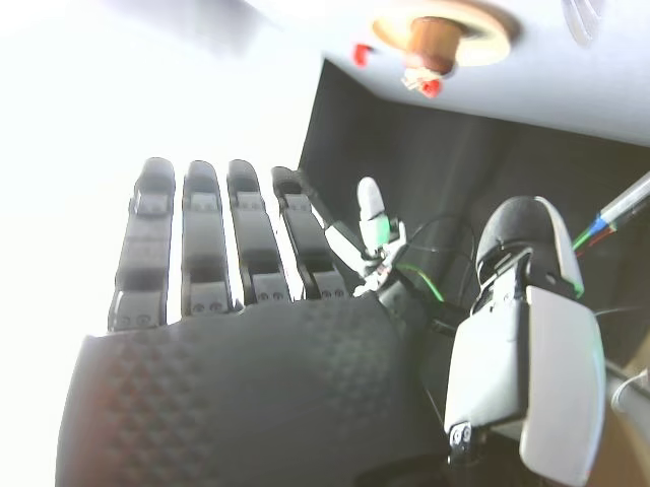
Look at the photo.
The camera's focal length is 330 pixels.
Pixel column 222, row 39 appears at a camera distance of 41 cm.
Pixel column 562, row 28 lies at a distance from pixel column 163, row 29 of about 40 cm.
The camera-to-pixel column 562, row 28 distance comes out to 26 cm.
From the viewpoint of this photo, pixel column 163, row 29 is 35 cm away.
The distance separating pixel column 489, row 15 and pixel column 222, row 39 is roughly 32 cm.
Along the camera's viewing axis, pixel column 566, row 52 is 31 cm out.
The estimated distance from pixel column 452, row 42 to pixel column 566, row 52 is 12 cm.
